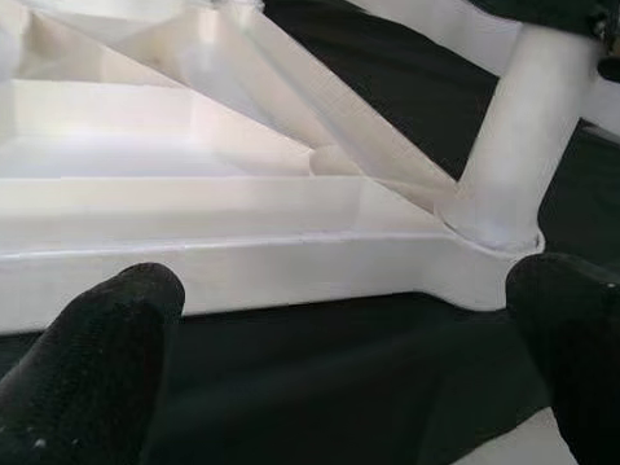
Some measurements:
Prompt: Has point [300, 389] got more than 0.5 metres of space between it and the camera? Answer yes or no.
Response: no

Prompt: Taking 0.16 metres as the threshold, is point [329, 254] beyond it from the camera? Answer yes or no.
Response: yes

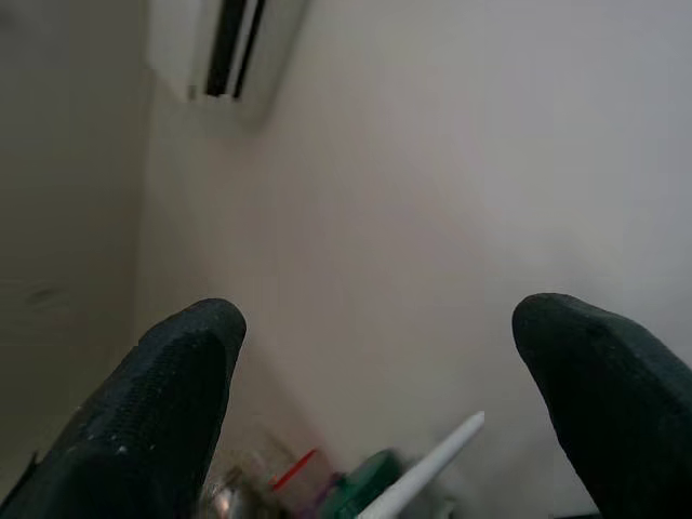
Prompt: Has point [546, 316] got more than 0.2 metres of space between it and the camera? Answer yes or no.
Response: no

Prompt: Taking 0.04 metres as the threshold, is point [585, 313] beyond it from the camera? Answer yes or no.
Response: yes

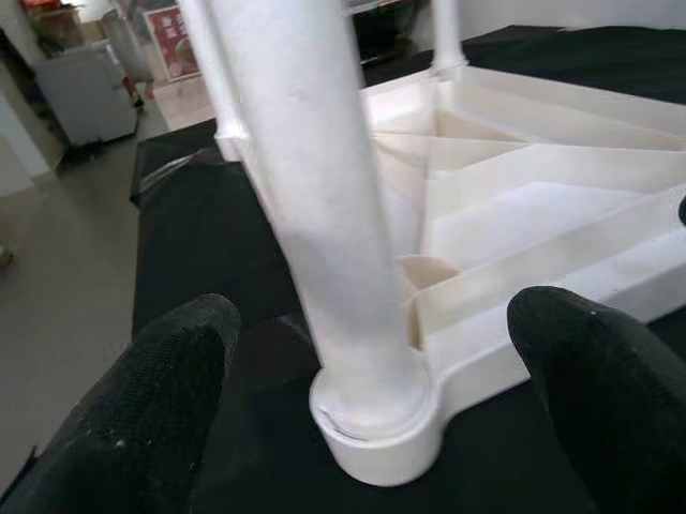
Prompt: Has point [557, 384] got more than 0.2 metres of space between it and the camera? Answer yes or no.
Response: no

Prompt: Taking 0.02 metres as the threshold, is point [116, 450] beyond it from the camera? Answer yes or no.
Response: yes

